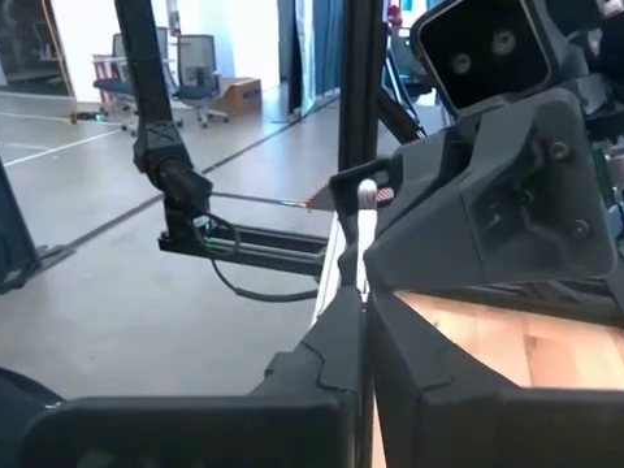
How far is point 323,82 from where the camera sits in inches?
214.89

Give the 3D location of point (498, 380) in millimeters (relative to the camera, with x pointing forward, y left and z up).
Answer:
(62, -28, -22)

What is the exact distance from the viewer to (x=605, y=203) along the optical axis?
12.1cm

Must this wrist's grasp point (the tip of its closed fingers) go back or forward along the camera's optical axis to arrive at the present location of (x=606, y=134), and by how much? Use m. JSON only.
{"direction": "forward", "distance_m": 0.022}

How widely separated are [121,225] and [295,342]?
1523 mm

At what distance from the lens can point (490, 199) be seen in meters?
0.127

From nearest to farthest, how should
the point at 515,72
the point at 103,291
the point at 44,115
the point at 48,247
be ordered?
the point at 515,72 → the point at 103,291 → the point at 48,247 → the point at 44,115

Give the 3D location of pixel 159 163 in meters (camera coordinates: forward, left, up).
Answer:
(0.519, 0.186, 0.087)

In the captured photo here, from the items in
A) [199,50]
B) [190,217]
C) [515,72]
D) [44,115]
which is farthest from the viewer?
[44,115]

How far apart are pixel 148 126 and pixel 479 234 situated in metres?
0.485

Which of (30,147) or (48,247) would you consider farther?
(30,147)

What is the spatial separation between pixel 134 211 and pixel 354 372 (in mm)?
2943

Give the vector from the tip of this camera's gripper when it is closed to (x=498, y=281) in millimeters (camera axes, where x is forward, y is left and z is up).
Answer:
(17, -43, 5)

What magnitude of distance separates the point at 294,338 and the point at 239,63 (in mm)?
4230

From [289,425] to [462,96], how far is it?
172mm

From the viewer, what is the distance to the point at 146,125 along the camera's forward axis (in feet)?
1.707

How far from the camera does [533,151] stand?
125 mm

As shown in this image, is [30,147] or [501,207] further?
[30,147]

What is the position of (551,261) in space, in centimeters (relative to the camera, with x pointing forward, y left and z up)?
(12.9, -7.5, -0.9)

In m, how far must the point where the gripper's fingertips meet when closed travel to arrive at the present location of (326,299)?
0.335

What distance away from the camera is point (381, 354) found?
0.083 meters

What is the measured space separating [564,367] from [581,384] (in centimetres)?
2.1

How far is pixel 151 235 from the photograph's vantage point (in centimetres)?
246.4

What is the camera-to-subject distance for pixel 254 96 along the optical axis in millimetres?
4910

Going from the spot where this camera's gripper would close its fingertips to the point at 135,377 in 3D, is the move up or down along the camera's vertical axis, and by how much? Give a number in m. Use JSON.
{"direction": "down", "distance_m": 0.490}

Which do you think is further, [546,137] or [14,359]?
[14,359]

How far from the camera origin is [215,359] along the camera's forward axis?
1.570 metres
